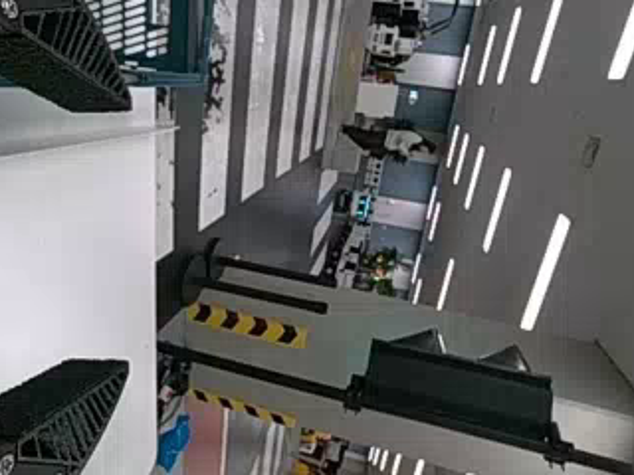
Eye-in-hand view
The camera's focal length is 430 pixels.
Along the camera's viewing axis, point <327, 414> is 2.7 meters out.
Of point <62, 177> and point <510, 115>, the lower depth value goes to point <62, 177>.
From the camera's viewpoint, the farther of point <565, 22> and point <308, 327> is point <565, 22>.
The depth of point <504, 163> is 6.6 meters.
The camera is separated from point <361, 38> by 7.1 meters.
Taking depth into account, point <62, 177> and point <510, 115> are 7.4 meters apart.
